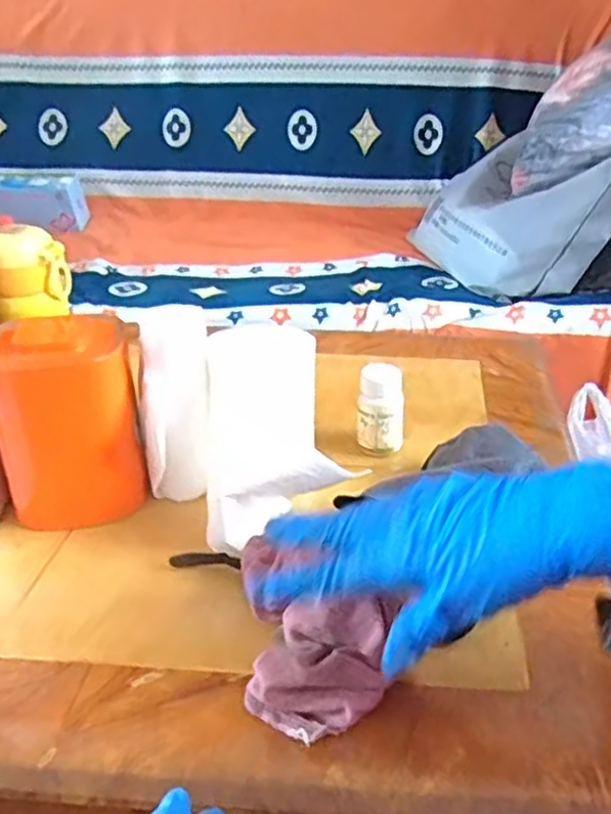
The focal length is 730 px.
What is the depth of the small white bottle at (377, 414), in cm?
67.3
